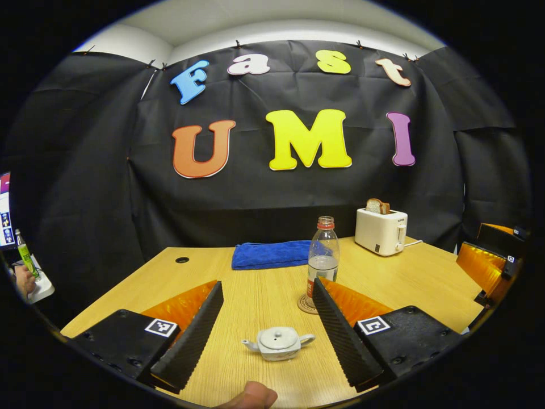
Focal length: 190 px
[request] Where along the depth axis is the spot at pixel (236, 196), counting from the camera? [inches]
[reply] Around 28.6in
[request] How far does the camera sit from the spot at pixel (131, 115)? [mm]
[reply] Around 651mm
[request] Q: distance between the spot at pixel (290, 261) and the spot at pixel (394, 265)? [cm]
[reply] Around 33.9cm
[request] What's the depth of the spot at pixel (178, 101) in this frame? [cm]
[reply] Around 73.4cm
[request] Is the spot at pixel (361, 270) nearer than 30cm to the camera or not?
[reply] No
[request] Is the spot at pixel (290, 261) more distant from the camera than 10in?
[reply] Yes
